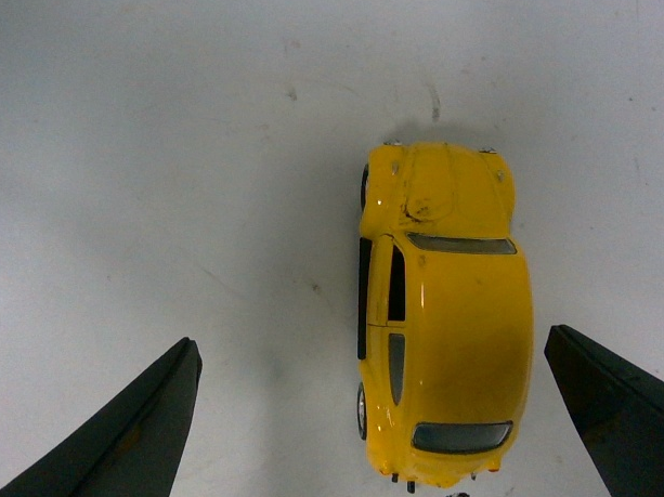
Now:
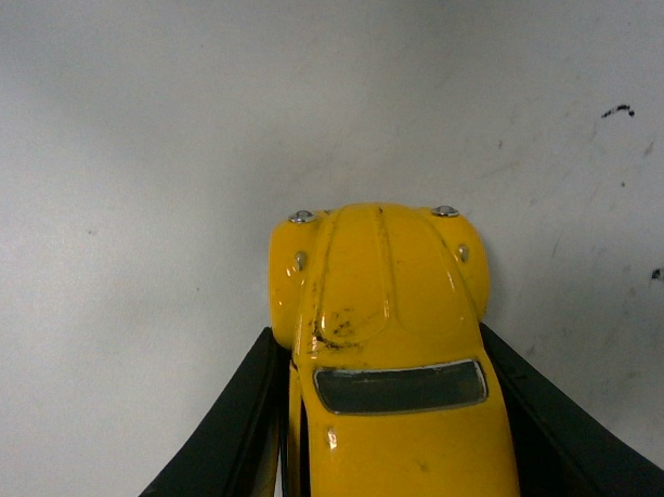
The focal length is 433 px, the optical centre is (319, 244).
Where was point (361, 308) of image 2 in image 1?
moved
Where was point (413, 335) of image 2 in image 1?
moved
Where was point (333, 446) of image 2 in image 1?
moved
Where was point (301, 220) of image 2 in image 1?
moved
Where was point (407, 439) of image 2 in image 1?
moved
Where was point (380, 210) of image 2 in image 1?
moved
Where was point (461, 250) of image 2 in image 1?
moved
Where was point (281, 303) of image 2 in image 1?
moved
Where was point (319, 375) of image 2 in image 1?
moved
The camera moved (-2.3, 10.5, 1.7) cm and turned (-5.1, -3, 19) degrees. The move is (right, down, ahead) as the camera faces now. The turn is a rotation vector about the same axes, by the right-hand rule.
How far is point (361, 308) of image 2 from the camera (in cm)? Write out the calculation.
In image 1: it moved, so can't triangulate
Depth ≈ 7.8 cm
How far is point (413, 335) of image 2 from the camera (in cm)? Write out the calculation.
In image 1: it moved, so can't triangulate
Depth ≈ 7.7 cm
